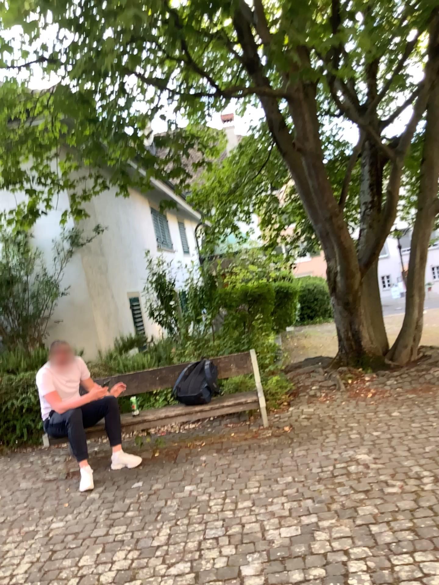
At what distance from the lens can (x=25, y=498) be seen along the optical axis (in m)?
3.97

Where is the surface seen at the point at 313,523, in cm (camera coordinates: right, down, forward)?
(53, 134, 274)

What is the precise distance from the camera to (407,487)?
3.03m

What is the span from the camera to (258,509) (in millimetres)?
3023

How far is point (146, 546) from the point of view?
2.79 meters

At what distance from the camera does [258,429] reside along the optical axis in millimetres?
4836

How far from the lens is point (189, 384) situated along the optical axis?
15.1 ft

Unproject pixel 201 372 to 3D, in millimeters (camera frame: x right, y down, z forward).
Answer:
(-165, 831, 4680)

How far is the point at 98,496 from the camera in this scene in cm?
372

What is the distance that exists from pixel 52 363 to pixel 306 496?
233 cm

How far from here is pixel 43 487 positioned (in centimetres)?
418

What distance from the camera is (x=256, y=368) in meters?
4.69

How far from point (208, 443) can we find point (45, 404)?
1.57 meters

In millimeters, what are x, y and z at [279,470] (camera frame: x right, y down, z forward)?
(455, 1387, 3652)

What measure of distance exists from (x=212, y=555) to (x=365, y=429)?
216 centimetres
